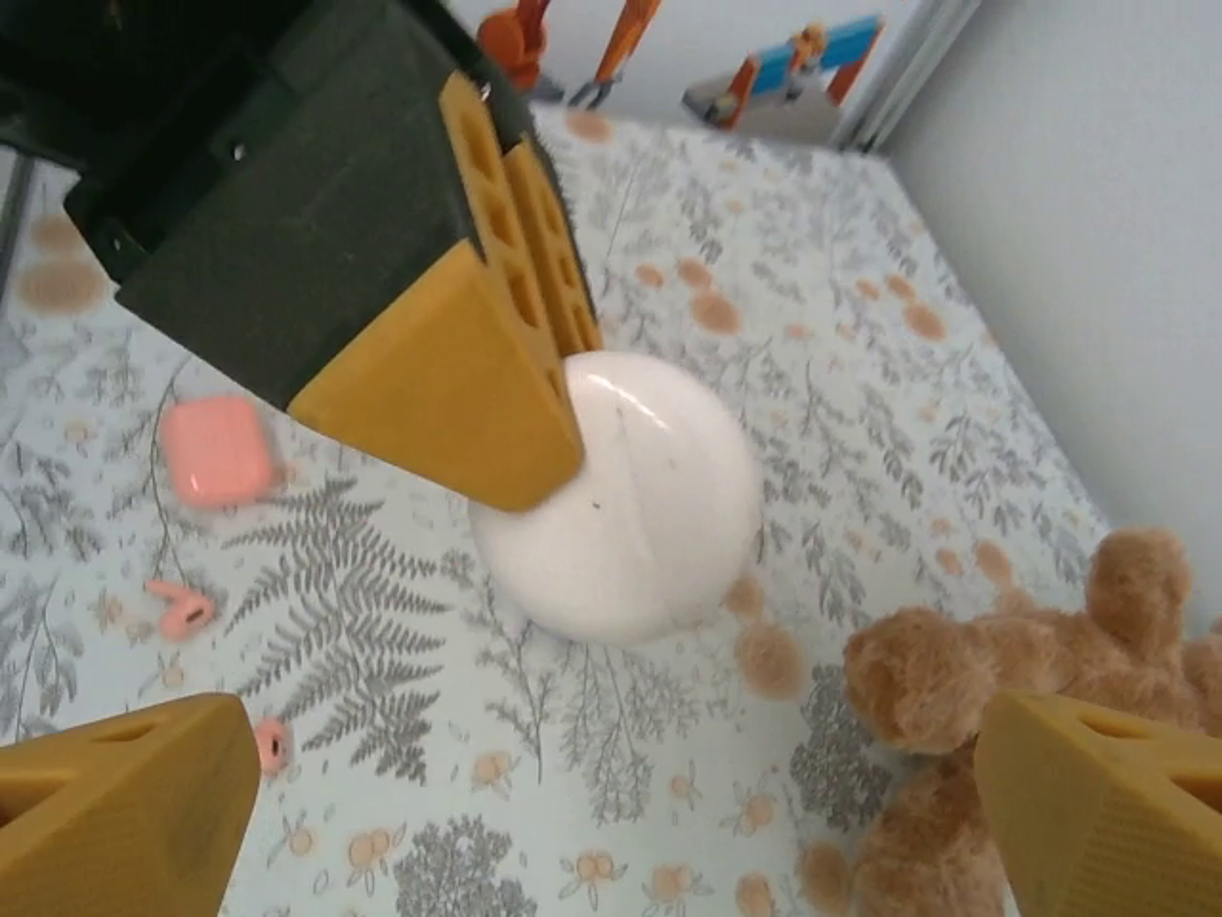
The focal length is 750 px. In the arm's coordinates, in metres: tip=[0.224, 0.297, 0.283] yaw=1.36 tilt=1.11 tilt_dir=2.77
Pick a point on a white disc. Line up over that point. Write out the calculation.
White disc: at (638, 545)
Spot straight below the gripper: (406, 912)
Offset right in the picture ≈ 0.006 m
Offset up in the picture ≈ 0.031 m
Picture right, in the arm's axes = (cos(yaw), sin(yaw)) = (cos(1.36), sin(1.36)) = (0.209, 0.978)
Picture up, in the arm's axes = (-sin(yaw), cos(yaw)) = (-0.978, 0.209)
Move = offset right · picture right + offset up · picture up = 0.006 · (0.209, 0.978) + 0.031 · (-0.978, 0.209) = (-0.029, 0.012) m
Target = tip + move = (0.224, 0.297) + (-0.029, 0.012) = (0.195, 0.309) m
Length of the move = √((-0.029)² + 0.012²) = 0.031 m
Lined up before moving (within 0.02 m)? 0.031 ≥ 0.02, so no
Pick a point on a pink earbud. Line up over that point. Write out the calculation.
Pink earbud: at (188, 612)
Spot straight below the gripper: (406, 912)
Offset right in the picture ≈ -0.112 m
Offset up in the picture ≈ 0.108 m
Picture right, in the arm's axes = (cos(yaw), sin(yaw)) = (cos(1.36), sin(1.36)) = (0.209, 0.978)
Picture up, in the arm's axes = (-sin(yaw), cos(yaw)) = (-0.978, 0.209)
Move = offset right · picture right + offset up · picture up = -0.112 · (0.209, 0.978) + 0.108 · (-0.978, 0.209) = (-0.129, -0.087) m
Target = tip + move = (0.224, 0.297) + (-0.129, -0.087) = (0.095, 0.210) m
Length of the move = √((-0.129)² + (-0.087)²) = 0.156 m
Lined up before moving (within 0.02 m)? 0.156 ≥ 0.02, so no
